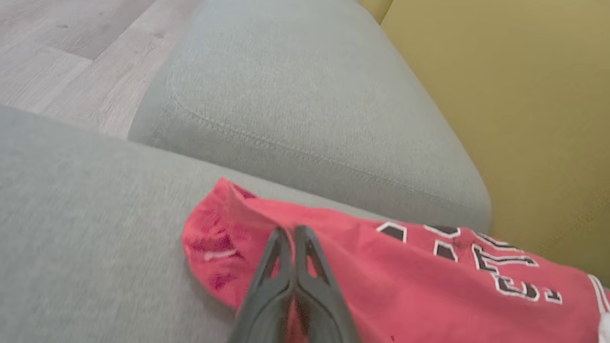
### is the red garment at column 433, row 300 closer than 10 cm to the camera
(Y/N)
N

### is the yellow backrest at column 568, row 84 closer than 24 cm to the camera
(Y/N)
N

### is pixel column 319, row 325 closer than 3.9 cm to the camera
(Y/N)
N

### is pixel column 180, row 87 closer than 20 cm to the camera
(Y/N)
N

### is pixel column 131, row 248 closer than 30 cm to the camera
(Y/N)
Y

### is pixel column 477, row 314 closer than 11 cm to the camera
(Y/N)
N

